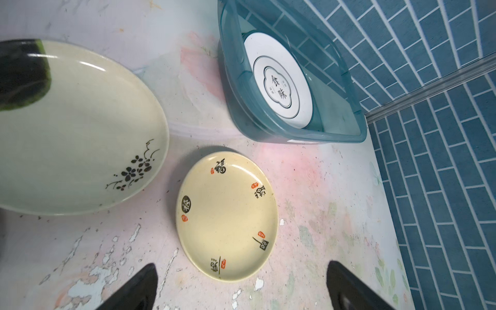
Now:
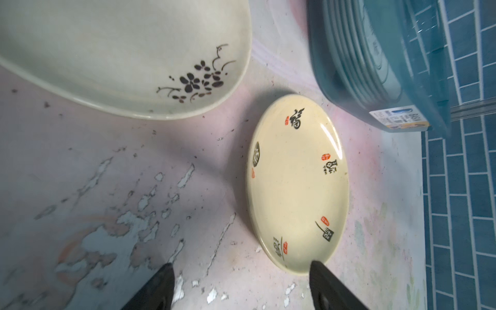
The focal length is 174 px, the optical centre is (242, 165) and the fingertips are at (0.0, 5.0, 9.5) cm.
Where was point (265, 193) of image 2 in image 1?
[200, 228]
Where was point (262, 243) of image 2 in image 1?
[196, 266]
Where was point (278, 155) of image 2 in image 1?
[208, 197]
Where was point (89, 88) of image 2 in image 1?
[62, 204]
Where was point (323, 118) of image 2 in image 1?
[243, 160]
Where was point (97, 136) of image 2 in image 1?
[71, 225]
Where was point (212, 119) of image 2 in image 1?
[150, 190]
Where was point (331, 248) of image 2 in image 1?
[266, 255]
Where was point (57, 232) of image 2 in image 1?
[52, 289]
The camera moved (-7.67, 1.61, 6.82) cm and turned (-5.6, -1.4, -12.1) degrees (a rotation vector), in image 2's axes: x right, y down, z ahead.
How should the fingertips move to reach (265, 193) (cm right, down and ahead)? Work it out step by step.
Same point in image 1: (200, 228)
Lens distortion: small
With the camera's turn undone = (200, 228) rotated by (5.6, 1.4, 12.1) degrees = (195, 200)
Shift in x = 195 - 265 = -70 px
Pixels from centre = 195 - 242 = -47 px
Depth = (focal length × move right - pixels from centre × move ahead) / shift = (174 × (-7.67) - (-47) × 6.82) / (-70) = (-1334.58 - (-320.54)) / (-70) = -1014.04 / (-70) = 14.5 cm
Right of the camera ≈ 1.9 cm
Down from the camera ≈ 2.1 cm
From the fingertips = (right, down, depth) - fingertips = (1.9, 2.1, 14.5) - (0.0, 5.0, 9.5) = (1.9, -2.9, 5.0) cm
Between the fingers? no
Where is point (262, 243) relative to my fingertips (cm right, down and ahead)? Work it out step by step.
Same point in image 1: (196, 266)
Lens distortion: small
With the camera's turn undone = (196, 266) rotated by (5.6, 1.4, 12.1) degrees = (185, 233)
Shift in x = 185 - 262 = -77 px
Pixels from centre = 185 - 242 = -57 px
Depth = (focal length × move right - pixels from centre × move ahead) / shift = (174 × (-7.67) - (-57) × 6.82) / (-77) = (-1334.58 - (-388.74)) / (-77) = -945.84 / (-77) = 12.3 cm
Right of the camera ≈ 1.4 cm
Down from the camera ≈ 5.1 cm
From the fingertips = (right, down, depth) - fingertips = (1.4, 5.1, 12.3) - (0.0, 5.0, 9.5) = (1.4, 0.1, 2.8) cm
Between the fingers? no
